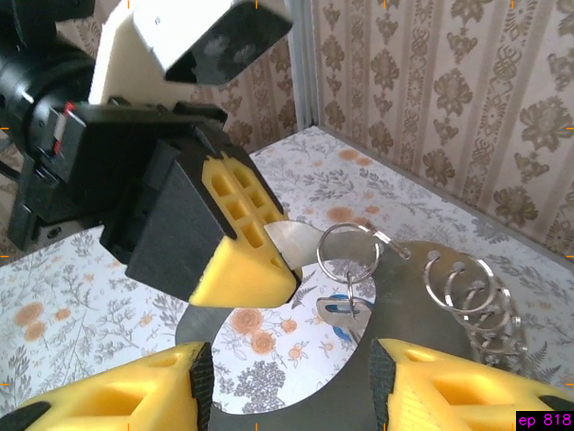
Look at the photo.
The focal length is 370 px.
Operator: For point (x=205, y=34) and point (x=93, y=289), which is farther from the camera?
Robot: It's point (x=93, y=289).
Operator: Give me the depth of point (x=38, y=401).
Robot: Around 6.4 cm.
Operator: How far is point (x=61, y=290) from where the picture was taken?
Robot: 56.6 cm.
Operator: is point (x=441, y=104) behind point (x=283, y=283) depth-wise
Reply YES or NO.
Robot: YES
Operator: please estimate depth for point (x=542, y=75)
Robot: Roughly 45.2 cm.
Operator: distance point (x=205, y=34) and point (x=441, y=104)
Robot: Just about 56.3 cm.
